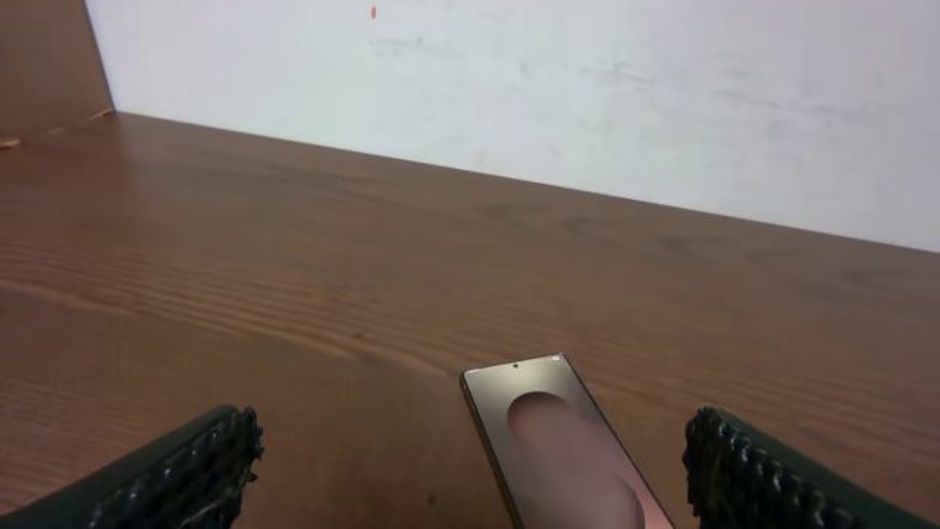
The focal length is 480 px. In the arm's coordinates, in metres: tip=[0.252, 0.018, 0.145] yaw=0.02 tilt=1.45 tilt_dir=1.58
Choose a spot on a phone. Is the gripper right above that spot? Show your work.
Phone: at (573, 485)
Spot straight below the gripper: below the image
Offset right in the image ≈ 0.074 m
Offset up in the image ≈ 0.088 m
Image right, in the arm's axes = (cos(yaw), sin(yaw)) = (cos(0.02), sin(0.02)) = (1.000, 0.020)
Image up, in the arm's axes = (-sin(yaw), cos(yaw)) = (-0.020, 1.000)
Move = offset right * image right + offset up * image up = 0.074 * (1.000, 0.020) + 0.088 * (-0.020, 1.000) = (0.072, 0.089) m
Target = tip + move = (0.252, 0.018) + (0.072, 0.089) = (0.324, 0.107) m
Length of the move = sqrt(0.072^2 + 0.089^2) = 0.114 m
Lined up (within 0.02 m)? 0.114 >= 0.02, so no
